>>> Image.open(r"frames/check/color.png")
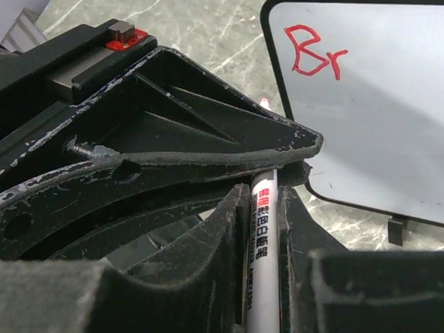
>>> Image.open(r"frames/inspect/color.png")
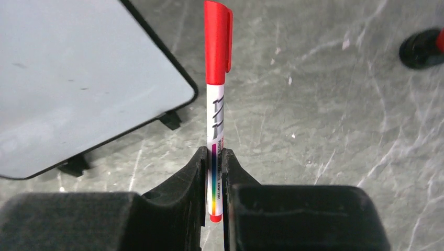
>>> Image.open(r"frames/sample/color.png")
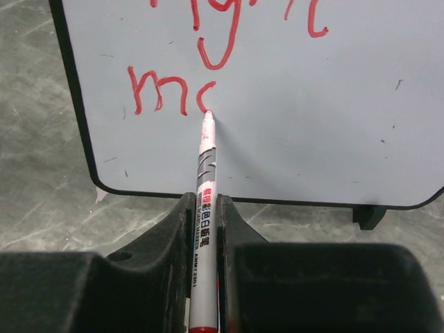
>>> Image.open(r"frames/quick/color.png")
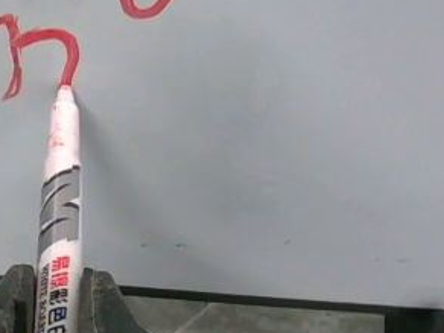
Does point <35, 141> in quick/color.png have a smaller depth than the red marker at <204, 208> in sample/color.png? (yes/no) no
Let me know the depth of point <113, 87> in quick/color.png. about 19.4 cm
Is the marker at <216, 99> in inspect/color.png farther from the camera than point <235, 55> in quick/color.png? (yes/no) no
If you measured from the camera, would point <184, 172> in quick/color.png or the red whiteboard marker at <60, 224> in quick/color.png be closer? the red whiteboard marker at <60, 224> in quick/color.png
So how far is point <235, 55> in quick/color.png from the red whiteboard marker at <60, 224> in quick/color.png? about 7.6 cm
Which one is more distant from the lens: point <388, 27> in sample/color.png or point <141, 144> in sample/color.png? point <141, 144> in sample/color.png
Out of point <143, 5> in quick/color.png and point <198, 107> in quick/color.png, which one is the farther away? point <198, 107> in quick/color.png
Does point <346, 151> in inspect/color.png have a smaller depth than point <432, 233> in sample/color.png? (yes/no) yes
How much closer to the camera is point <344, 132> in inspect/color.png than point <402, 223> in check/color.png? 5.5 cm
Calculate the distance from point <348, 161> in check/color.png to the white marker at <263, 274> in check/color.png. about 21.8 cm
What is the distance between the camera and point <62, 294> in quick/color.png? about 13.5 cm
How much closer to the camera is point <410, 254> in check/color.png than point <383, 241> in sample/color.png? 27.1 cm
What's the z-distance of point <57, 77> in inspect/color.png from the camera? about 20.1 cm
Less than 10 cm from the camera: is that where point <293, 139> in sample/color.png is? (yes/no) no
